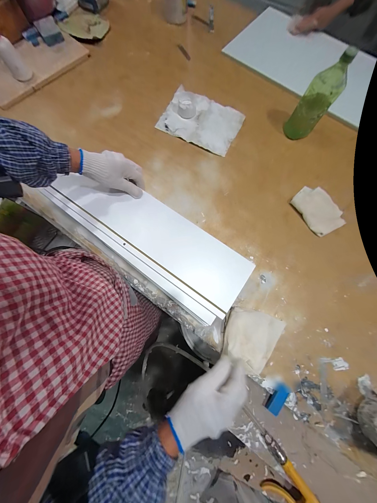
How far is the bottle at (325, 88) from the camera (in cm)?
49.7
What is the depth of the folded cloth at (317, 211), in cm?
52.6
